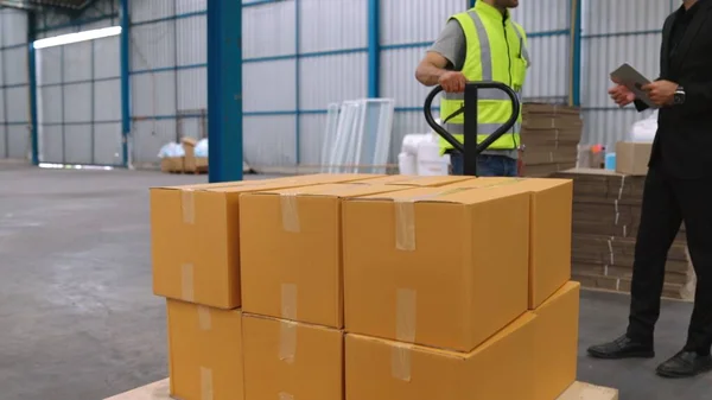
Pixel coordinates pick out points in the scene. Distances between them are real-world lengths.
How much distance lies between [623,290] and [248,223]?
132 inches

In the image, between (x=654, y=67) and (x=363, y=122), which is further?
(x=363, y=122)

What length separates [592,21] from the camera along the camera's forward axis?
12258 mm

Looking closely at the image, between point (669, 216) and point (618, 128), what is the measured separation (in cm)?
985

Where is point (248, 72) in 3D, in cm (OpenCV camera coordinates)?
(-290, -343, 1806)

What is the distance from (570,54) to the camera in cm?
1227

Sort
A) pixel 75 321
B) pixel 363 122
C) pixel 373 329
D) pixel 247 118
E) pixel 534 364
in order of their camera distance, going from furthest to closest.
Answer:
pixel 247 118, pixel 363 122, pixel 75 321, pixel 534 364, pixel 373 329

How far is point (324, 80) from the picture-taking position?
16234 mm

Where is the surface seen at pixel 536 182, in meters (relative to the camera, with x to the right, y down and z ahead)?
(0.55, -0.05, 2.03)

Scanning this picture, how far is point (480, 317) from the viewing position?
144 cm

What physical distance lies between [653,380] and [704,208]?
0.75m

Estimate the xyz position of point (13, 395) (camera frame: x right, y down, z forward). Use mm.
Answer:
(-1376, 787, 2689)

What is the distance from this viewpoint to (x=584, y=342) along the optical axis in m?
3.31

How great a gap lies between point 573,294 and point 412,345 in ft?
2.94

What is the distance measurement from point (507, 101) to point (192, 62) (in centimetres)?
1754

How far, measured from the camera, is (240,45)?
4.16 metres

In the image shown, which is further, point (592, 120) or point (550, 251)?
point (592, 120)

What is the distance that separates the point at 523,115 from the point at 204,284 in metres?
3.19

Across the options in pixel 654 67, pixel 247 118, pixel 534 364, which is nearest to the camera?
pixel 534 364

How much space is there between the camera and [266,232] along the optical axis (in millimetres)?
1661

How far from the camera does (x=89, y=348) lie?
3309 millimetres

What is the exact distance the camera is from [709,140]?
2.64m

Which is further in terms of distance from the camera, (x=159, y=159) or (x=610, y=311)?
(x=159, y=159)
